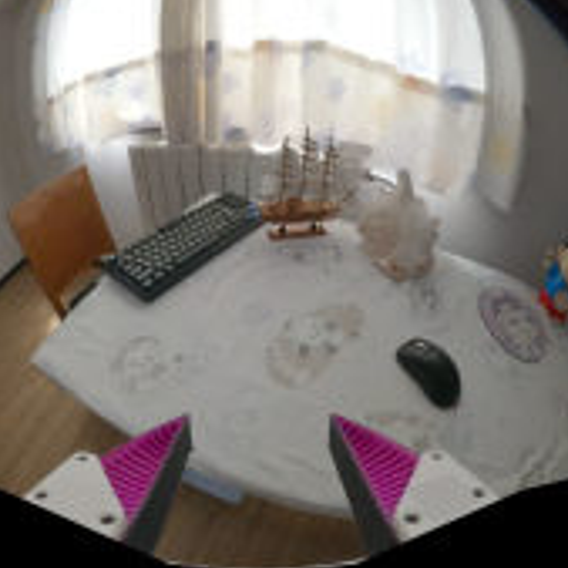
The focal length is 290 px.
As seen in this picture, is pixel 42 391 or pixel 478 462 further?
pixel 42 391

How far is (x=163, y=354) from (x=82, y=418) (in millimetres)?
1037

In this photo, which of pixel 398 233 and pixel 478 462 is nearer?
pixel 478 462

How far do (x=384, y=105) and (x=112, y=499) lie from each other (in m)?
0.872

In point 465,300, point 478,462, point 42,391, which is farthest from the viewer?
point 42,391

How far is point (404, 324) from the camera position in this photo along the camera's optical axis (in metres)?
0.434

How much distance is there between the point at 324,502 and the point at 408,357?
0.228 metres

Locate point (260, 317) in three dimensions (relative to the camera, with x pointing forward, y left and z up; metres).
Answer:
(0.437, 0.035, -0.050)

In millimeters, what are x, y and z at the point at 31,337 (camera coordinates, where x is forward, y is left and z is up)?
(1218, 1468, -281)

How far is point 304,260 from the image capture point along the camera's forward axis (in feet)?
1.821

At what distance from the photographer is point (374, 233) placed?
57.8 cm

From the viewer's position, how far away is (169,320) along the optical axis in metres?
0.421

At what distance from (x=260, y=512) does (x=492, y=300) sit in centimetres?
98.0

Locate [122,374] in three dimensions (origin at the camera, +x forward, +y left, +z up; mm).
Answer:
(343, 218, -120)

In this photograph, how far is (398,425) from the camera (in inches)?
12.26

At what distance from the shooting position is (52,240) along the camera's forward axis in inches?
27.75

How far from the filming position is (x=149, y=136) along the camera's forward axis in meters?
0.929

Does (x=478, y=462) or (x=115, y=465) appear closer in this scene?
(x=115, y=465)

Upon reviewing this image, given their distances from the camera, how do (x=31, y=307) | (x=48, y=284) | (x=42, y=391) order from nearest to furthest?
(x=48, y=284)
(x=42, y=391)
(x=31, y=307)

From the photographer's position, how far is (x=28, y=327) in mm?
1269

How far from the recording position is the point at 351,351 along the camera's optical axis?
39.2 cm

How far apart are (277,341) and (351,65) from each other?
0.722 meters

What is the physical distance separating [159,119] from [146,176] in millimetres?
228
